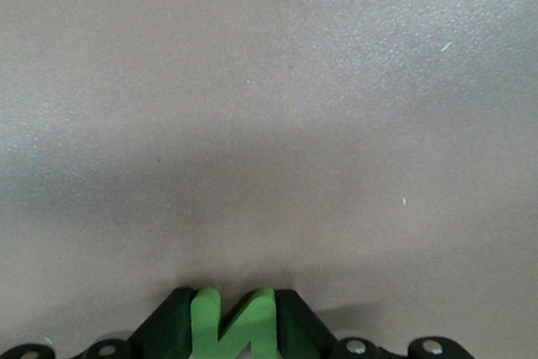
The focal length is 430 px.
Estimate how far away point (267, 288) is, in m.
0.15
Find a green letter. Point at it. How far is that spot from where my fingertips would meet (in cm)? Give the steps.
Where the fingertips would meet: pixel (235, 307), depth: about 16.4 cm
Green letter: pixel (253, 326), depth: about 14.3 cm
Forward = object depth - fingertip depth = 14.3 - 16.4 = -2.1 cm
Right of the fingertips: about 0.7 cm
Down from the fingertips: about -0.1 cm
Straight-line distance = sqrt(forward^2 + right^2 + down^2) = sqrt((-2.1)^2 + 0.7^2 + (-0.1)^2) = 2.2 cm
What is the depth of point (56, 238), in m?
0.15
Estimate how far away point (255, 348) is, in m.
0.14
